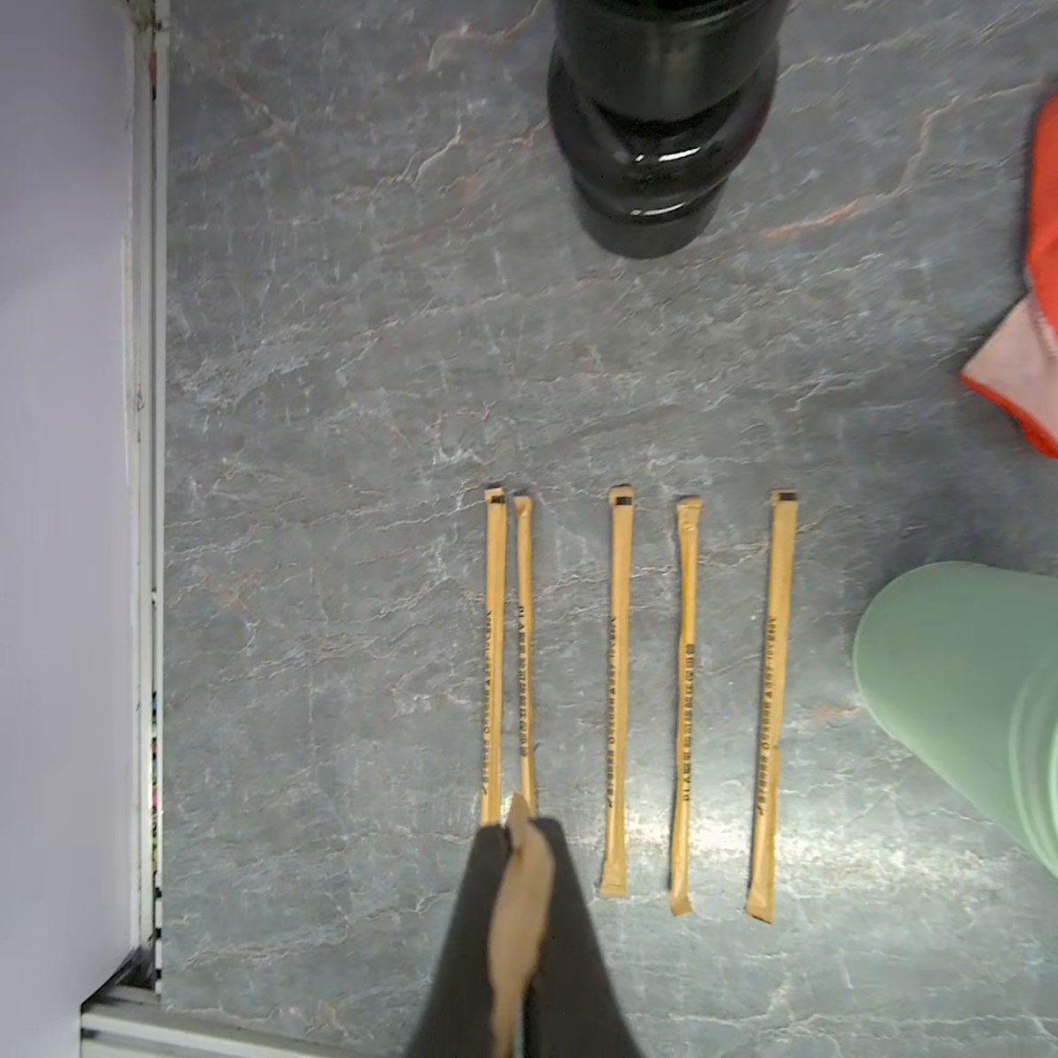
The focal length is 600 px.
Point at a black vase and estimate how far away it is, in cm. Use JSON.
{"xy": [662, 71], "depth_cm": 21.0}
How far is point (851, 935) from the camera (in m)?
0.352
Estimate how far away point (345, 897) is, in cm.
40.7
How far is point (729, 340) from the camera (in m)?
0.357
